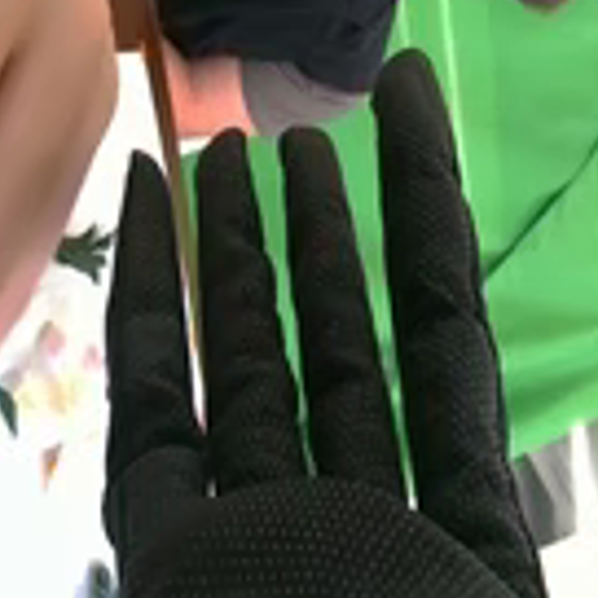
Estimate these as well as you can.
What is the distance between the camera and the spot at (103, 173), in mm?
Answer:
About 333 mm from the camera.
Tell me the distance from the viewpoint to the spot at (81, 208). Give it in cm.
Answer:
That's 30.0 cm.
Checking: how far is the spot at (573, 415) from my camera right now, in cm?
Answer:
Depth: 140.3 cm.
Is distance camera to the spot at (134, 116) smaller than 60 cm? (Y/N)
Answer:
Y
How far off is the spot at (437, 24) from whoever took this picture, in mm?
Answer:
It's roughly 1306 mm from the lens.
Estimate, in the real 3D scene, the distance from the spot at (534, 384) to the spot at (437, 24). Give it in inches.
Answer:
That's roughly 24.8 in.
